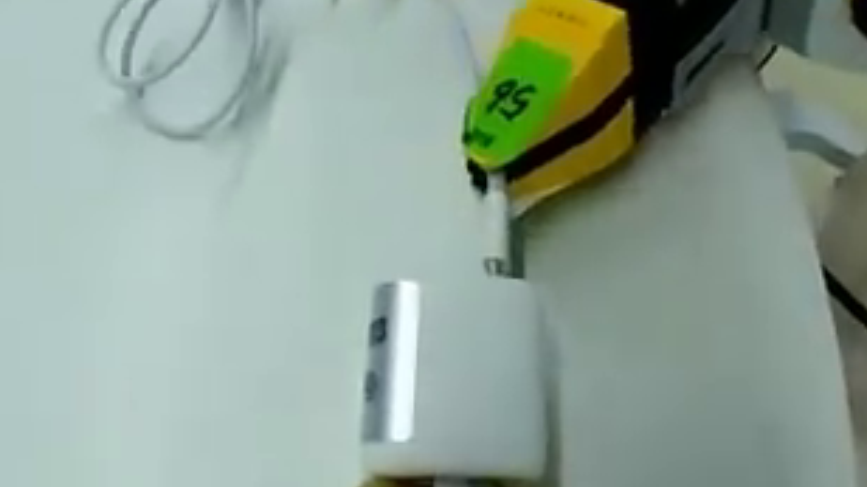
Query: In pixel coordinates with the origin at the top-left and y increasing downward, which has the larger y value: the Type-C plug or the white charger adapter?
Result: the white charger adapter
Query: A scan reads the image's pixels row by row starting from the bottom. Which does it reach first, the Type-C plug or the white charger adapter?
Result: the white charger adapter
